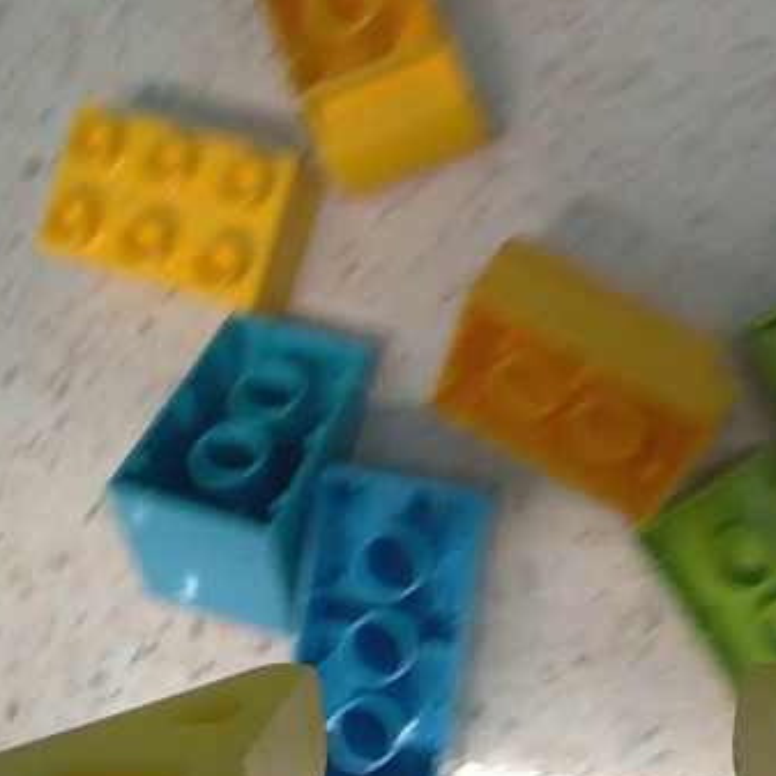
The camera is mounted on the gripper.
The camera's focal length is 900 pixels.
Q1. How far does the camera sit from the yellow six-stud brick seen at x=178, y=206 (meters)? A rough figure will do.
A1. 0.18 m

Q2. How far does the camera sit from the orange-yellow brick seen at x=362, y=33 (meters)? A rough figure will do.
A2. 0.17 m

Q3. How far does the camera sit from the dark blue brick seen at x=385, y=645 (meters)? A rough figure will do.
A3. 0.17 m

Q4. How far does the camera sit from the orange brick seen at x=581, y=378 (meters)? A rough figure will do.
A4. 0.16 m

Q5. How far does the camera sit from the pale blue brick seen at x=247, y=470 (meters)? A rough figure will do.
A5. 0.16 m

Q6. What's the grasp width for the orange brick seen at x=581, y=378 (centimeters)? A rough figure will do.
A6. 5 cm

